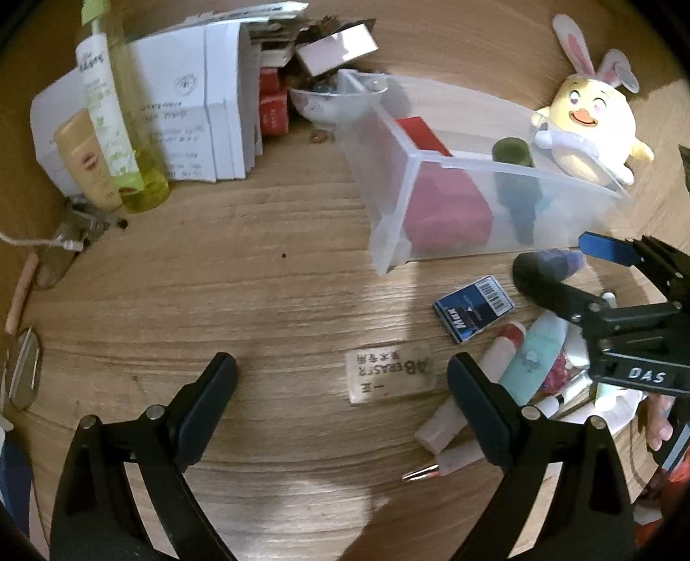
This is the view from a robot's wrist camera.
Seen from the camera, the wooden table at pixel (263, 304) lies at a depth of 141 mm.
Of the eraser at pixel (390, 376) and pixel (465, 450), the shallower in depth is pixel (465, 450).
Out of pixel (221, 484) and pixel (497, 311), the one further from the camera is pixel (497, 311).
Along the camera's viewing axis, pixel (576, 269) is 149 mm out.
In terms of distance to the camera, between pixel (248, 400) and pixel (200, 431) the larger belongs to pixel (248, 400).
